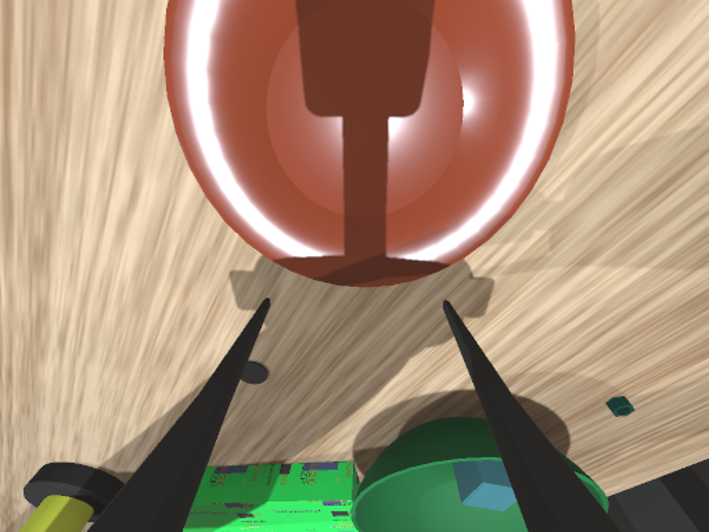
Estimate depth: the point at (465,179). 0.123 meters, roughly.
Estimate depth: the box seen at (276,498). 0.248 meters, roughly.
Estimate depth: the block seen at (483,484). 0.197 meters, roughly.
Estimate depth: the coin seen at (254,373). 0.205 meters, roughly.
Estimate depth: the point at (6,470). 0.306 meters, roughly.
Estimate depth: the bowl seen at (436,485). 0.261 meters, roughly.
